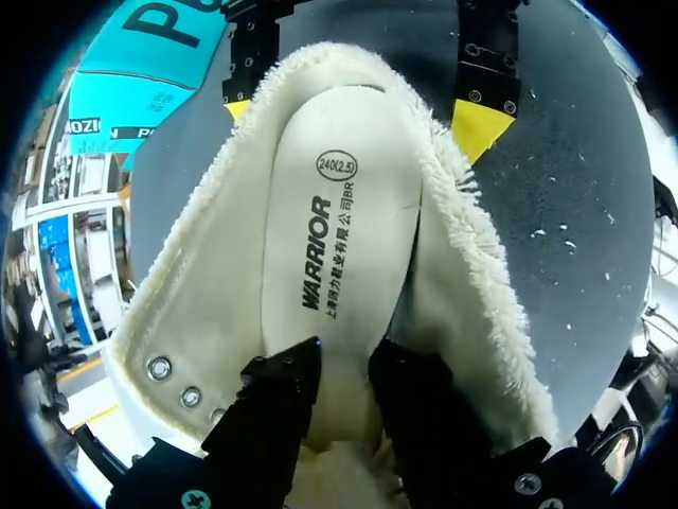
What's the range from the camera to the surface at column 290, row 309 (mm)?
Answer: 100 millimetres, roughly.
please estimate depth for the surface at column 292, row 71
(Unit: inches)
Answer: Estimated at 2.3 inches.
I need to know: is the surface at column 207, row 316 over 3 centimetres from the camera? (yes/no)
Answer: yes
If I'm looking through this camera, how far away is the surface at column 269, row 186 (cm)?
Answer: 8.9 centimetres from the camera.
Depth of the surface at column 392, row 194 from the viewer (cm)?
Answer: It's roughly 7.6 centimetres from the lens.
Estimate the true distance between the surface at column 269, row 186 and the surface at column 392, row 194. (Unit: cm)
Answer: That's roughly 5.1 centimetres.
